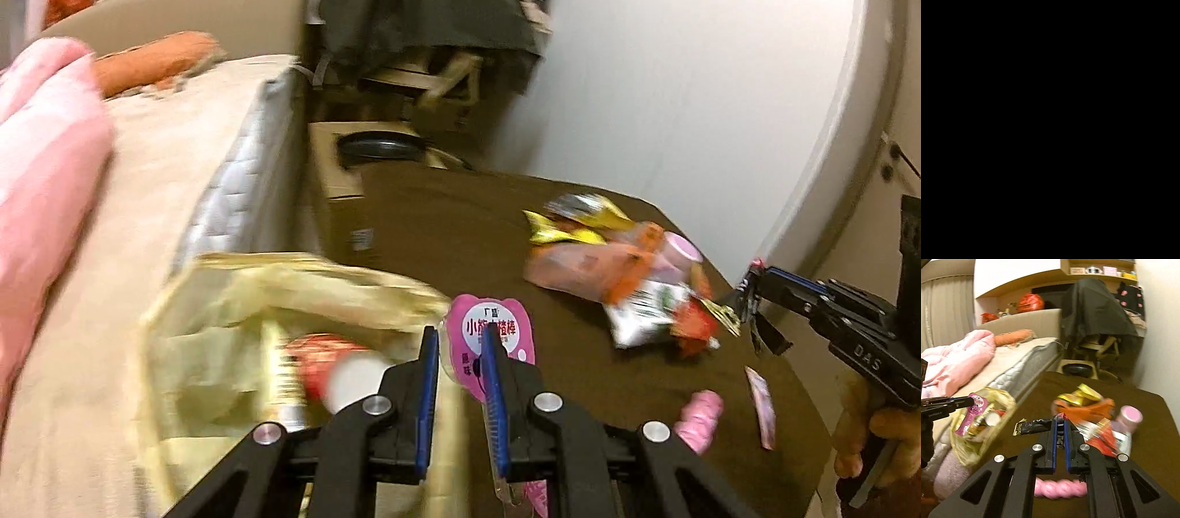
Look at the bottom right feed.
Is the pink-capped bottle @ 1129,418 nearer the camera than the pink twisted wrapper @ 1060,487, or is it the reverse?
The pink twisted wrapper, I think.

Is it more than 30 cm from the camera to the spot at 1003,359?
yep

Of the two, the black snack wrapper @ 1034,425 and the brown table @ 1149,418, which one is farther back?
That would be the brown table.

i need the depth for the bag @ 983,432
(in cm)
I'd estimate 28.5 cm.

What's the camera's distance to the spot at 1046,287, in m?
Roughly 1.578 m.

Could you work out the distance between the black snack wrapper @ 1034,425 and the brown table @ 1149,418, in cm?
Somewhere around 36.5 cm.

